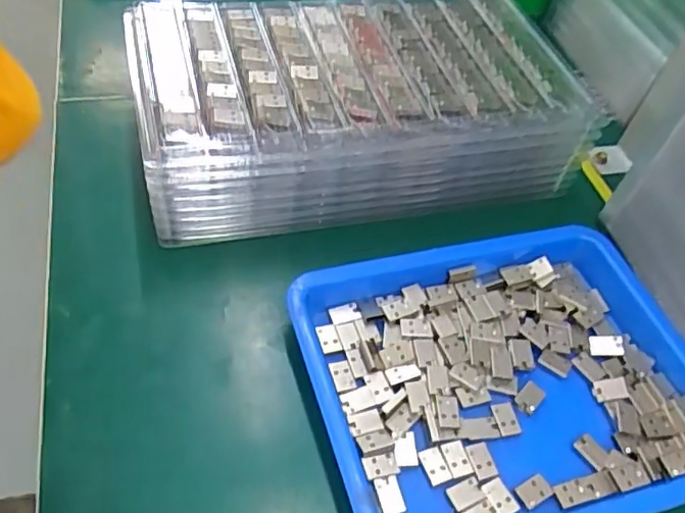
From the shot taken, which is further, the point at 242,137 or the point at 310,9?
the point at 310,9

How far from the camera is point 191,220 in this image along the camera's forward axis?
37.3cm

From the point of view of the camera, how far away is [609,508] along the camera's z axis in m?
0.289

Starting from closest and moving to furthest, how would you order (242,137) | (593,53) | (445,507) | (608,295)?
(445,507), (242,137), (608,295), (593,53)

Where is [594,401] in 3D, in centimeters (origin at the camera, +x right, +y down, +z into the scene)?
(14.0, 8.1, 34.2)

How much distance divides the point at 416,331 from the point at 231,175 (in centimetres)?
14.0

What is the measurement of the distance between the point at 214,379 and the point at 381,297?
0.362 feet

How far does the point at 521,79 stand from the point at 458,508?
27.6 cm

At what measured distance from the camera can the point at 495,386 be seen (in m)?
0.338

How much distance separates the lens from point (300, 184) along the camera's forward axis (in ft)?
1.215

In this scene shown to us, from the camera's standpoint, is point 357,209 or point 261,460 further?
point 357,209

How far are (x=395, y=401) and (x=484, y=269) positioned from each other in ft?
0.365

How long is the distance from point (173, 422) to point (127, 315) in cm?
7.0

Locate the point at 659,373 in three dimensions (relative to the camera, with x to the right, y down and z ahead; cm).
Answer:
(18.0, 6.7, 35.1)

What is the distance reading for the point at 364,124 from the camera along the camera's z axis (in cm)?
37.5

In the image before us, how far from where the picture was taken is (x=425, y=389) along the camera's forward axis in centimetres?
32.8

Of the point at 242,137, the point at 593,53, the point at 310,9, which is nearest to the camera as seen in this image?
the point at 242,137

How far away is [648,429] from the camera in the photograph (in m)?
0.329

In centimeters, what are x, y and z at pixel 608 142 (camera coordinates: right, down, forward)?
(20.5, -8.8, 48.2)

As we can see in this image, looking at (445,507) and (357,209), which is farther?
(357,209)

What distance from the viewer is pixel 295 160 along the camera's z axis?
35.4 centimetres

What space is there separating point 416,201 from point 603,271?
12.8 cm

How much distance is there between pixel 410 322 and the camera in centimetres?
35.4
